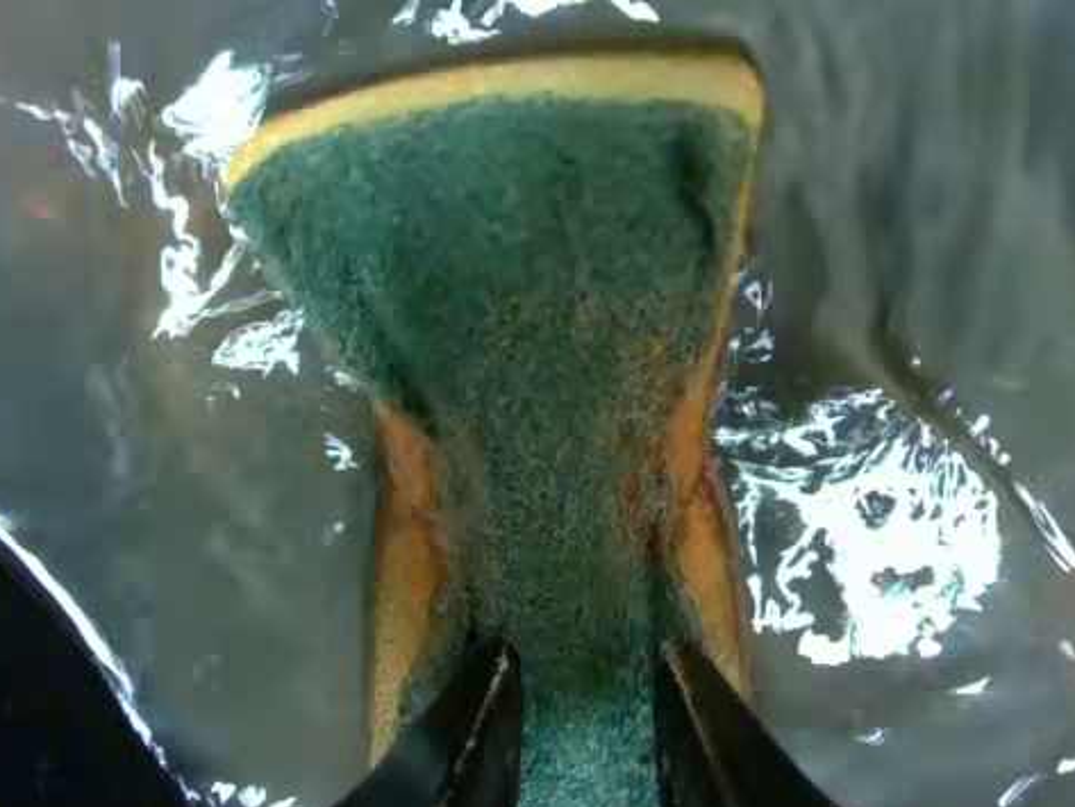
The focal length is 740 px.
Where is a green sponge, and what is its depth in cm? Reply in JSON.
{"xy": [494, 226], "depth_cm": 9.0}
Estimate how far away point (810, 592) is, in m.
0.111
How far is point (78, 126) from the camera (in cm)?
9.3
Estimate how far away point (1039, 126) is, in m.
0.092
